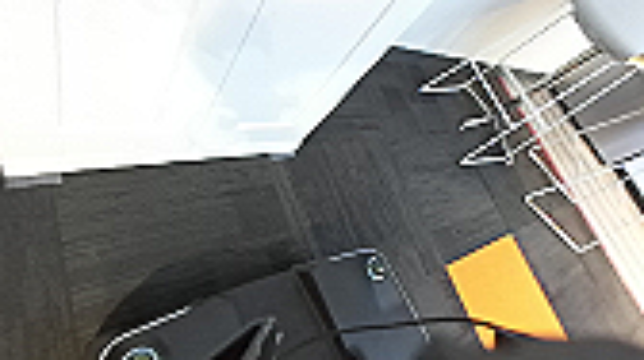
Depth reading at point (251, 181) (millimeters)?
1120 mm.

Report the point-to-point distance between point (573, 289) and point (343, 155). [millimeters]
Approximately 1544 mm.

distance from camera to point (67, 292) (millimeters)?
I'd say 736 mm.

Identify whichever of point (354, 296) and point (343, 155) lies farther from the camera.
My answer is point (343, 155).

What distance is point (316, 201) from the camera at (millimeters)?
That's 1233 mm.

